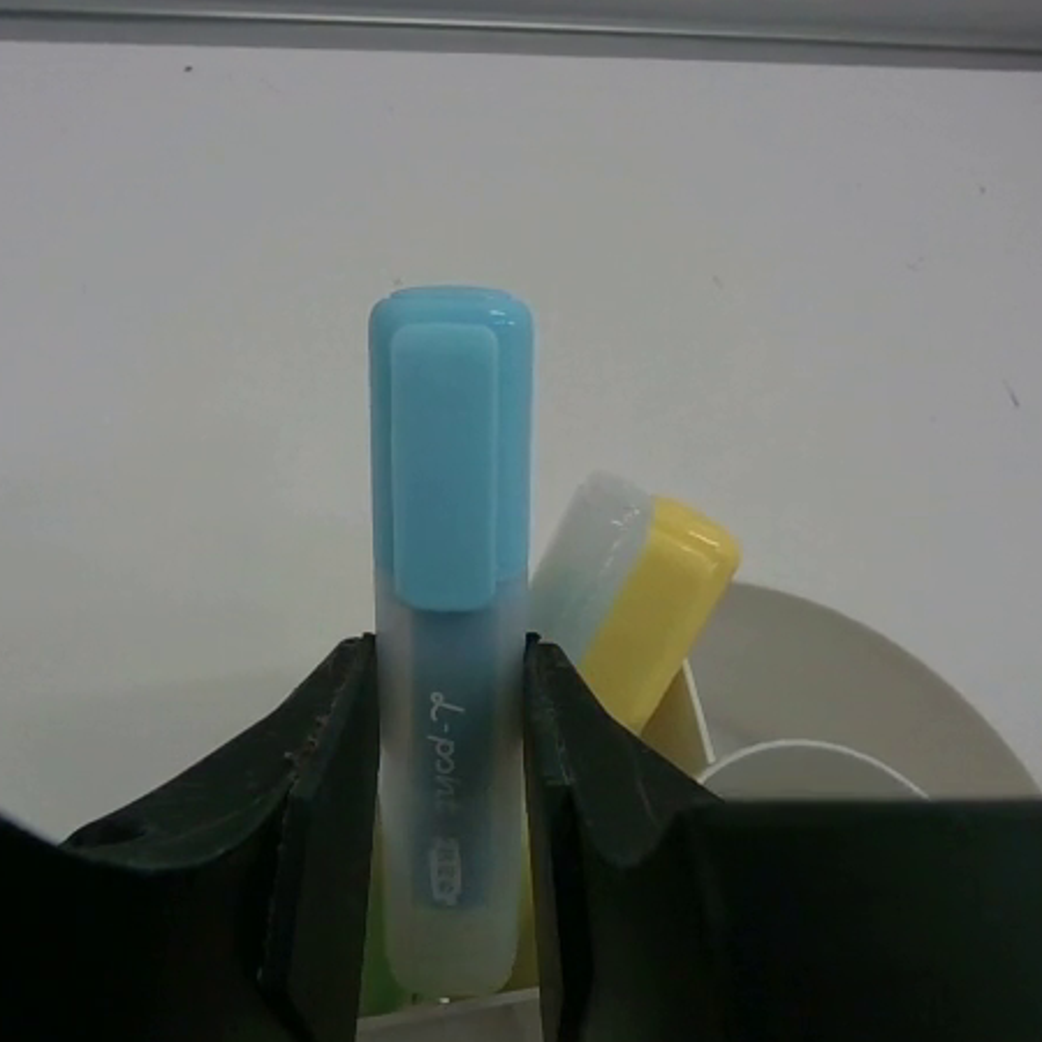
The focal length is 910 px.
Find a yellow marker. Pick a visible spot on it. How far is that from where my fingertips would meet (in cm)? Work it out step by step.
Where the fingertips would meet: pixel (451, 667), depth ≈ 14.9 cm
Yellow marker: pixel (651, 605), depth ≈ 16.2 cm
Ahead = object depth − fingertip depth = 16.2 − 14.9 = 1.3 cm
Right of the fingertips ≈ 3.5 cm
Down from the fingertips ≈ -0.9 cm
Distance = √(ahead² + right² + down²) = √(1.3² + 3.5² + (-0.9)²) = 3.8 cm
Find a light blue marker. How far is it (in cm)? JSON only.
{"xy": [450, 668], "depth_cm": 13.0}
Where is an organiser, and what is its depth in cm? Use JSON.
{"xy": [855, 681], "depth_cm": 19.4}
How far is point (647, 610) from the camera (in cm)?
16.2
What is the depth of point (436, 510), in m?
0.120
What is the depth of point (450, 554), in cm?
12.2
